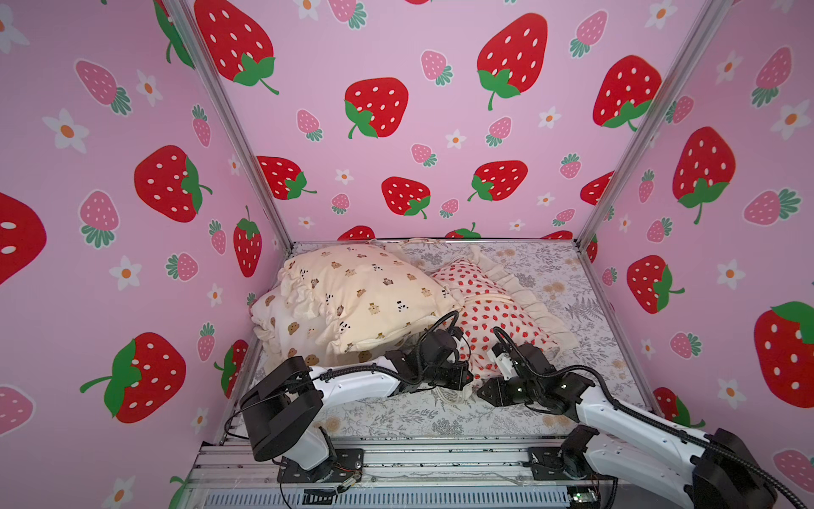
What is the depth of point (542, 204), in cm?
115.1
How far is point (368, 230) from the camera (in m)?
1.25
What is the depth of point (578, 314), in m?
1.04
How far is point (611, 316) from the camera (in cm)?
108.8
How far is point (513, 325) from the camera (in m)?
0.93
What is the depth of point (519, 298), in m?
1.06
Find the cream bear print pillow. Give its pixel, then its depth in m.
(359, 297), 0.795 m
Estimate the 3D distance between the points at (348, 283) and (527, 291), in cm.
63.2
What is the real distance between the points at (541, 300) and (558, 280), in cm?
12.7
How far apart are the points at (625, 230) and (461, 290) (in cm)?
58.8
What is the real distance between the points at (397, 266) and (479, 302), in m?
0.28
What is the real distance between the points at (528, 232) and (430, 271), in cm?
45.6
